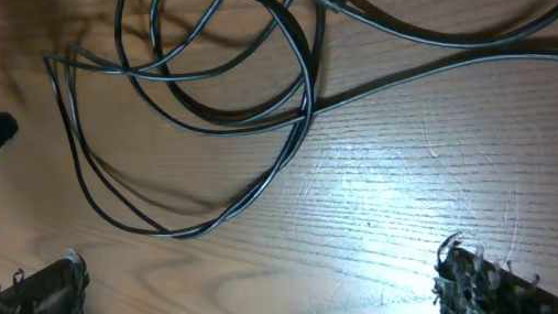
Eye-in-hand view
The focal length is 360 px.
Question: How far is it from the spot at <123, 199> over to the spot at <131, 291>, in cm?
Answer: 12.6 centimetres.

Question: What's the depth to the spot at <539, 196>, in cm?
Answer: 19.3 centimetres.

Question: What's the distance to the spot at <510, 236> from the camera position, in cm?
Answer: 20.6 centimetres.

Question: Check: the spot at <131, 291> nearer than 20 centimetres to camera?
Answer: No.

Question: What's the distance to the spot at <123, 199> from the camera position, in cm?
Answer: 33.6 centimetres.

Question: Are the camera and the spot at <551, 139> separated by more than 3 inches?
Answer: Yes.

